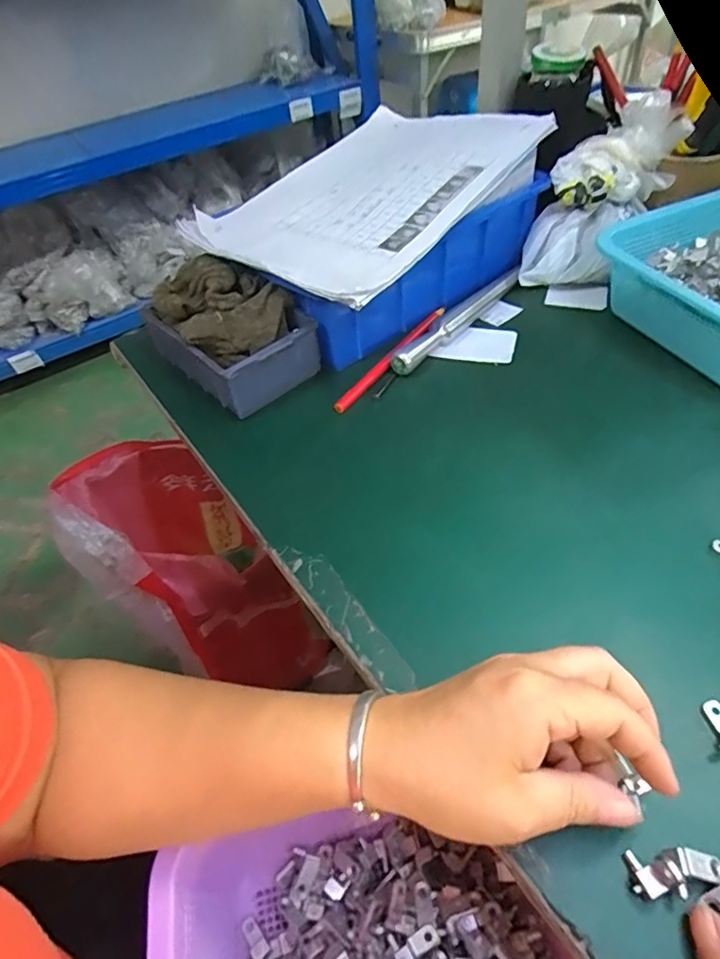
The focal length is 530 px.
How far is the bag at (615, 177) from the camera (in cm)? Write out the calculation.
Opposite edges: (665, 91), (532, 287)
Real span ≈ 22.2 cm
Span in pixels = √((665 − 532)² + (287 − 91)²) = 237 px
Distance = focal length × real span / span in pixels = 530 × 22.2 / 237 = 49.6 cm
